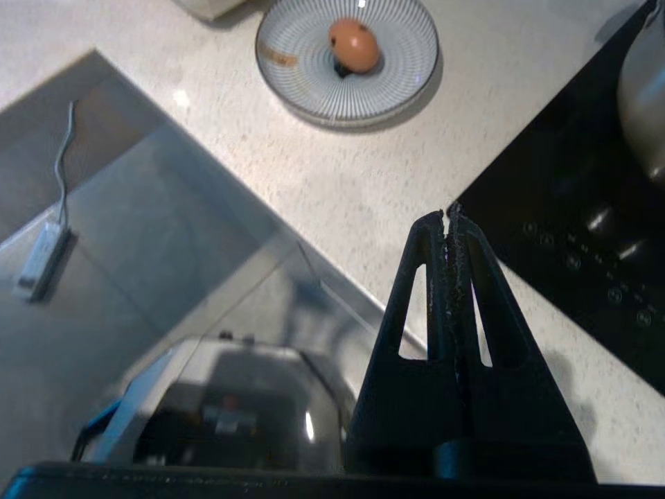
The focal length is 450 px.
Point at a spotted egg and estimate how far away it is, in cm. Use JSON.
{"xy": [352, 44], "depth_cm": 42.3}
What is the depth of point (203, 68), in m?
0.460
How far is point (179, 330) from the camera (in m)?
1.195
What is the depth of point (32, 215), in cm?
128.1
